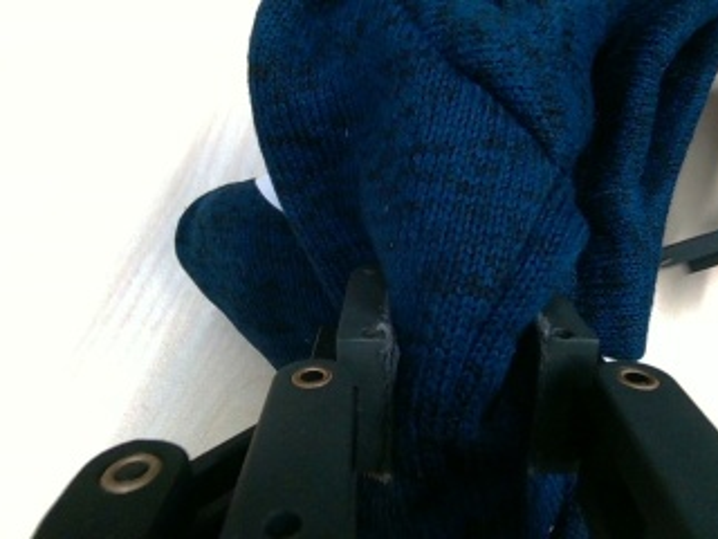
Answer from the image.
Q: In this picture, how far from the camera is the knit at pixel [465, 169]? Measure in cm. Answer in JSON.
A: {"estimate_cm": 8.1}
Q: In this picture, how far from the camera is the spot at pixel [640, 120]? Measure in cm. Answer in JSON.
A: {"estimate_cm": 9.4}
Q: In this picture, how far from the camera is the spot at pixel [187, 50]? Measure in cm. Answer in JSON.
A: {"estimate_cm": 22.7}
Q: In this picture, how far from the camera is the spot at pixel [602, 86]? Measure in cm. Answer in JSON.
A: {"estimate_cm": 10.2}
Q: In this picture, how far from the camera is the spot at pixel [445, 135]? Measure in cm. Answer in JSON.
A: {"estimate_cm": 8.2}
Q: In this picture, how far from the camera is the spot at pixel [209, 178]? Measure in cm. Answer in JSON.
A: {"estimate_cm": 21.4}
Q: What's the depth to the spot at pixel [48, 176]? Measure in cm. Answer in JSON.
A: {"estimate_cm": 20.8}
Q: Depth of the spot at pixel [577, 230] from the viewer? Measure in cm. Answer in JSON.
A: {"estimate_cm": 8.6}
